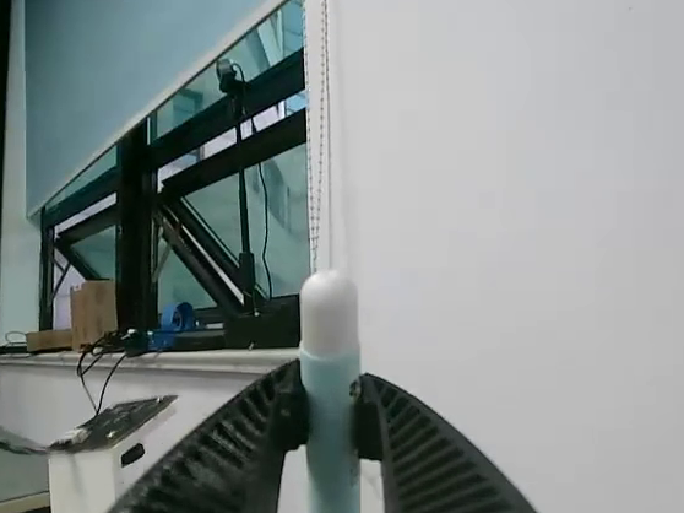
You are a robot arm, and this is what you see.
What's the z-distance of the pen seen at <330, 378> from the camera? 0.122 m
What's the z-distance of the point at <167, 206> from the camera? 1.329 m
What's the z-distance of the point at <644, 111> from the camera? 0.448 m
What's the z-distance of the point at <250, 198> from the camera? 1.096 m
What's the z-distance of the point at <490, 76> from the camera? 0.552 m
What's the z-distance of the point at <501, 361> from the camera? 0.545 m
